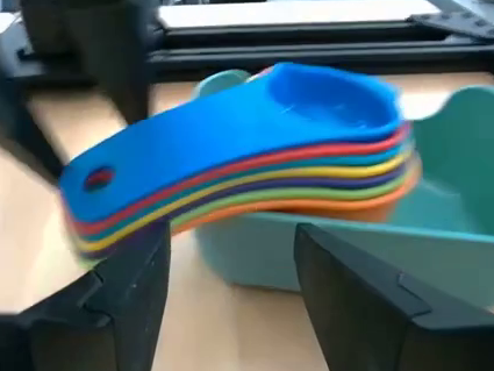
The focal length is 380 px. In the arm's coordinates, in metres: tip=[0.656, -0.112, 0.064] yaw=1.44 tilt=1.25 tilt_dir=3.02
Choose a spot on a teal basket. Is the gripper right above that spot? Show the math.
Teal basket: at (479, 192)
Where the gripper would land: (229, 350)
Error right in the picture ≈ 0.128 m
Error up in the picture ≈ 0.065 m
Picture right, in the arm's axes = (cos(yaw), sin(yaw)) = (cos(1.44), sin(1.44)) = (0.130, 0.991)
Picture up, in the arm's axes = (-sin(yaw), cos(yaw)) = (-0.991, 0.130)
Move = error right × picture right + error up × picture up = 0.128 × (0.130, 0.991) + 0.065 × (-0.991, 0.130) = (-0.048, 0.135) m
New position = tip + move = (0.656, -0.112) + (-0.048, 0.135) = (0.608, 0.023) m
Distance to move = √((-0.048)² + 0.135²) = 0.143 m
Lined up (within 0.02 m)? 0.143 ≥ 0.02, so no
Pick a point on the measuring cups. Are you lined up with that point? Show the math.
Measuring cups: at (293, 157)
Where the gripper would land: (229, 350)
Error right in the picture ≈ 0.019 m
Error up in the picture ≈ 0.022 m
Picture right, in the arm's axes = (cos(yaw), sin(yaw)) = (cos(1.44), sin(1.44)) = (0.130, 0.991)
Picture up, in the arm's axes = (-sin(yaw), cos(yaw)) = (-0.991, 0.130)
Move = error right × picture right + error up × picture up = 0.019 × (0.130, 0.991) + 0.022 × (-0.991, 0.130) = (-0.019, 0.022) m
New position = tip + move = (0.656, -0.112) + (-0.019, 0.022) = (0.637, -0.090) m
Distance to move = √((-0.019)² + 0.022²) = 0.029 m
Lined up (within 0.02 m)? 0.029 ≥ 0.02, so no
